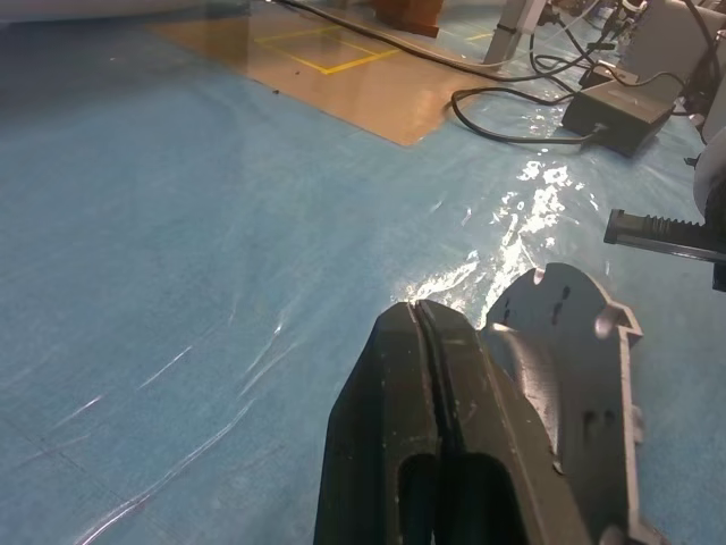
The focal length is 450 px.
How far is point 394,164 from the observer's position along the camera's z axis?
0.38 m

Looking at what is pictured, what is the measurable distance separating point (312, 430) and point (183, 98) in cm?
32.8

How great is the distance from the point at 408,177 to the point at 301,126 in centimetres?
10.9

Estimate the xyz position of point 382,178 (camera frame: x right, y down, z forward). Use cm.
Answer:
(1.5, -7.8, 35.5)

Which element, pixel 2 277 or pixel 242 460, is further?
pixel 2 277

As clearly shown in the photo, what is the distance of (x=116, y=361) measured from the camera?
18.2 cm

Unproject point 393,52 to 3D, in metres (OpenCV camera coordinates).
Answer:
(0.043, -0.332, 0.654)

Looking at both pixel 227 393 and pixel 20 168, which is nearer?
pixel 227 393

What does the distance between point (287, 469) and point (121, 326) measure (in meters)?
0.10

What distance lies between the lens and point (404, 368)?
0.07 meters

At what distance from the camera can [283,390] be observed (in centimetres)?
19.0

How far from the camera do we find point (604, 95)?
1.767 feet

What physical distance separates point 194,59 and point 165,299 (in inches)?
13.78

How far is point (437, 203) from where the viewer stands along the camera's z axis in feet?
1.13

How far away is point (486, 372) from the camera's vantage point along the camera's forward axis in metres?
0.07

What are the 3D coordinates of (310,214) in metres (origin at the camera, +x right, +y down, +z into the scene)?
(-0.035, -0.042, 0.294)

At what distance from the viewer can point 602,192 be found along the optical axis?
433 mm

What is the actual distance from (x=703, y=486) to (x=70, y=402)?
0.894 ft

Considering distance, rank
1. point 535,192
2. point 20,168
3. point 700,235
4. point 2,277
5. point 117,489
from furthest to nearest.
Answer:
point 535,192
point 20,168
point 2,277
point 700,235
point 117,489

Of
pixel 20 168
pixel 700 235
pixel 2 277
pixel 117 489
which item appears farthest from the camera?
pixel 20 168

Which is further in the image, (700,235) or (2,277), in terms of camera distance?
(2,277)

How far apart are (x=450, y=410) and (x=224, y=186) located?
0.872ft

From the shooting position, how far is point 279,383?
19.2 cm
